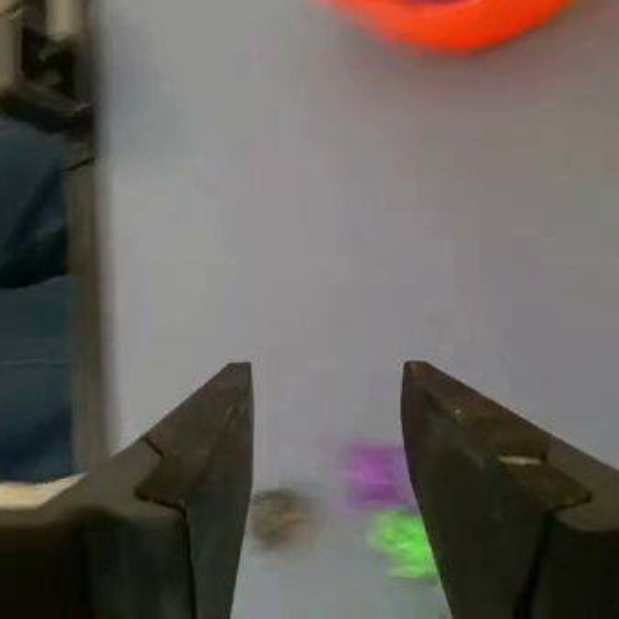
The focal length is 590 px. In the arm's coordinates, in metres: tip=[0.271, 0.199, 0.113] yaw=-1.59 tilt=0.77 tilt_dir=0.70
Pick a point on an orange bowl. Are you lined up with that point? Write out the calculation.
Orange bowl: pixel (470, 24)
Where the gripper would land, going straight down: (480, 399)
Gap right in the picture ≈ 0.012 m
Gap up in the picture ≈ 0.121 m
Picture right, in the arm's axes = (cos(yaw), sin(yaw)) = (cos(-1.59), sin(-1.59)) = (-0.019, -1.000)
Picture up, in the arm's axes = (-sin(yaw), cos(yaw)) = (1.000, -0.019)
Move = gap right · picture right + gap up · picture up = 0.012 · (-0.019, -1.000) + 0.121 · (1.000, -0.019) = (0.121, -0.014) m
Goal = tip + move = (0.271, 0.199) + (0.121, -0.014) = (0.392, 0.185) m
Length of the move = √(0.121² + (-0.014)²) = 0.122 m
Lined up (within 0.02 m)? 0.122 ≥ 0.02, so no
